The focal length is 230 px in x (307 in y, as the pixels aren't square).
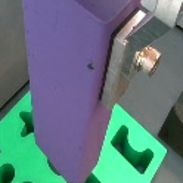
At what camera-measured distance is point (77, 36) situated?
0.121m

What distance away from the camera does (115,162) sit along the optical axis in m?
0.368

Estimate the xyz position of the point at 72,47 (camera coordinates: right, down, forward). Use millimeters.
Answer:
(-10, -18, 128)

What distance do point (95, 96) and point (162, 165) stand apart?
33.0cm

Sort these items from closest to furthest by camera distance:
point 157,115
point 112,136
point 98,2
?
point 98,2 < point 112,136 < point 157,115

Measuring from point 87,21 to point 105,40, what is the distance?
1.1 centimetres

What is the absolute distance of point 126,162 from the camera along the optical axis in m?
0.370

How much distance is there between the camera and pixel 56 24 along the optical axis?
0.128 metres

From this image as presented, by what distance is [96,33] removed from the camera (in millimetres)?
112

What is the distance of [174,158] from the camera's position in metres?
0.439

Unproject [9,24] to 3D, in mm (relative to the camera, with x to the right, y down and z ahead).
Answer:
(-162, -100, 442)

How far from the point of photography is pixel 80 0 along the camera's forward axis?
11.2cm

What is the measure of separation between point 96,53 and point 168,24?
3.4cm

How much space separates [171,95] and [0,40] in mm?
357

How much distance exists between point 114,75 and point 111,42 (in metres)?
0.015

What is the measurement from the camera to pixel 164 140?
451mm

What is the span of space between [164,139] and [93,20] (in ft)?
1.237

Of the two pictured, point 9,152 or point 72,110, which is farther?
point 9,152

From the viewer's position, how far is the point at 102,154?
0.372 m

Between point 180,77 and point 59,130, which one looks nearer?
point 59,130

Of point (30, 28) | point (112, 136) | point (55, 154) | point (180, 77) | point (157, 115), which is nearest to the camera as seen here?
point (30, 28)

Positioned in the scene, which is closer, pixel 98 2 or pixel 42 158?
pixel 98 2

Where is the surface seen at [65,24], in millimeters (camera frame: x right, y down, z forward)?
(-14, -27, 123)
